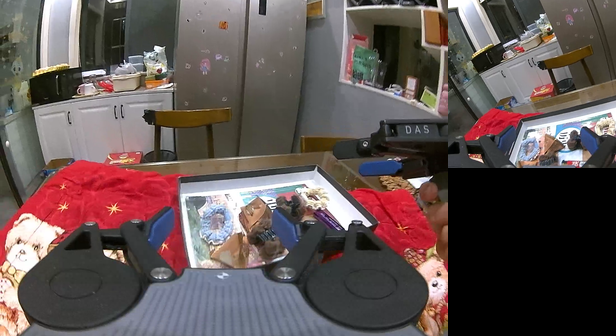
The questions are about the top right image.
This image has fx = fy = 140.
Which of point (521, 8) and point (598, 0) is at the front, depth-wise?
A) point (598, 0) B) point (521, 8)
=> A
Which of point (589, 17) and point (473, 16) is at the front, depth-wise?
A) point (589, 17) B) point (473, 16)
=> A
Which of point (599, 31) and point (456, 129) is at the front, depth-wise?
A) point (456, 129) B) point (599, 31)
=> B
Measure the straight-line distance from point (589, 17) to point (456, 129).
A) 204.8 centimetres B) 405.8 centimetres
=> A
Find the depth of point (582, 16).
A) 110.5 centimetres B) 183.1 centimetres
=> A
